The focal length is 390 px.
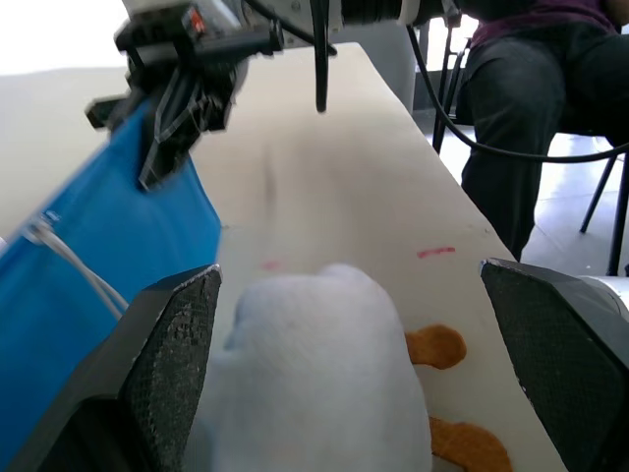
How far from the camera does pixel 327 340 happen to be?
114mm

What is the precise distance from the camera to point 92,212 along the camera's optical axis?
0.122 meters

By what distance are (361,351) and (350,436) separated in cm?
2.3

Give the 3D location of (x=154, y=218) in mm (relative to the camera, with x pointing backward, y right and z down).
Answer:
(-158, -66, -7)

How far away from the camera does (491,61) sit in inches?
32.92

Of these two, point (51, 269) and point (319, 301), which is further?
point (319, 301)

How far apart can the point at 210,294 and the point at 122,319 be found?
0.029 metres

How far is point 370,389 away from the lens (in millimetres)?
107

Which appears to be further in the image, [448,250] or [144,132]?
[448,250]

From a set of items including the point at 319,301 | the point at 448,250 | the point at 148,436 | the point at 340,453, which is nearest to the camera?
the point at 148,436

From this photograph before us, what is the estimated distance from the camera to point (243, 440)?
0.099 metres

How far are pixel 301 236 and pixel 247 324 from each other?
107mm

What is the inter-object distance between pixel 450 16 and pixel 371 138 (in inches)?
4.09

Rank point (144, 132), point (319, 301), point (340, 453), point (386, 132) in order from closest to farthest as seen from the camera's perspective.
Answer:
point (340, 453), point (319, 301), point (144, 132), point (386, 132)

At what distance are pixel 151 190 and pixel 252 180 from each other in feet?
0.415

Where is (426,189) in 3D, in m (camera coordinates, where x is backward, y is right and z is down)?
(-0.252, 0.072, -0.030)

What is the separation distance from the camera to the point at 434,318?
0.543 feet

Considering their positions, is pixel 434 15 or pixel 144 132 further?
pixel 434 15

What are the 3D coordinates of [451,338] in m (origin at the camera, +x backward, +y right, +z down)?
(-0.155, 0.055, 0.041)

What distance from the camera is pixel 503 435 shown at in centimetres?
12.4

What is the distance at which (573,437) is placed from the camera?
0.219ft

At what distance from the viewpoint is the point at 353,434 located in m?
0.100

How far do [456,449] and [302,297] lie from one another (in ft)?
0.224
